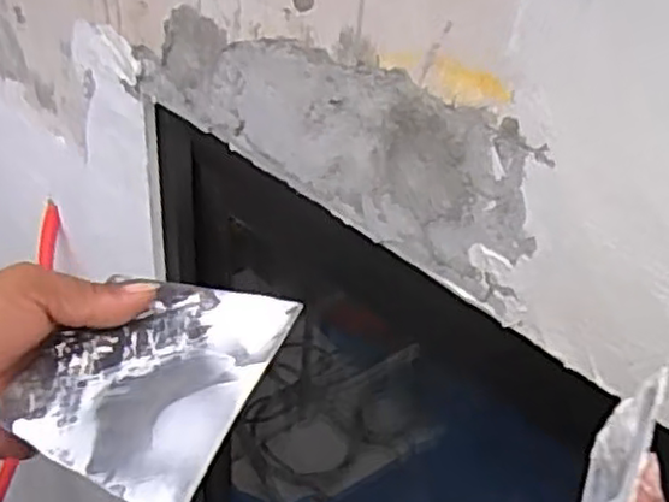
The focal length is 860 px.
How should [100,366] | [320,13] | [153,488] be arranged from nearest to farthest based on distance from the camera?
[153,488] < [100,366] < [320,13]

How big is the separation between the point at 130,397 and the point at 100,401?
0.043ft

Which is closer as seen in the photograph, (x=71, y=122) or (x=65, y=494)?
(x=71, y=122)

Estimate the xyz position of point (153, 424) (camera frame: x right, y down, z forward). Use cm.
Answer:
(-7.6, 7.3, 35.7)

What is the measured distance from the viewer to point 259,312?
0.436 m

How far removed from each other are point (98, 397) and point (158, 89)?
1.558 ft

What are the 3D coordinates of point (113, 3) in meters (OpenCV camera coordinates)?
(-0.203, -0.228, 0.779)

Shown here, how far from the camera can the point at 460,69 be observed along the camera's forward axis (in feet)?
1.653

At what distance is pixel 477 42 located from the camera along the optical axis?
1.600ft

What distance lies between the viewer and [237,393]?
0.381 m

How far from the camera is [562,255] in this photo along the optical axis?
0.496 metres

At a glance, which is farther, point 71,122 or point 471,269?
point 71,122

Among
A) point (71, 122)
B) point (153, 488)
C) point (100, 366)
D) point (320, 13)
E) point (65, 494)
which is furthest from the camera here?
point (65, 494)

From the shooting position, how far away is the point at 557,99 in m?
0.461

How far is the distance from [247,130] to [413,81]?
0.636 ft

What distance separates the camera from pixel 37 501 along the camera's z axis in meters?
2.140

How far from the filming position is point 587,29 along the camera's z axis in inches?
17.20

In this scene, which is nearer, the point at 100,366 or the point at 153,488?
the point at 153,488

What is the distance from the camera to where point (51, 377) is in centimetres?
37.7

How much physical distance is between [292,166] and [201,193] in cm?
26.9

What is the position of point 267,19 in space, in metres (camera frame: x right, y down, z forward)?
(-0.048, -0.165, 0.617)

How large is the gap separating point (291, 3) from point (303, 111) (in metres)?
0.076

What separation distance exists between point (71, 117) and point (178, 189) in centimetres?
16.9
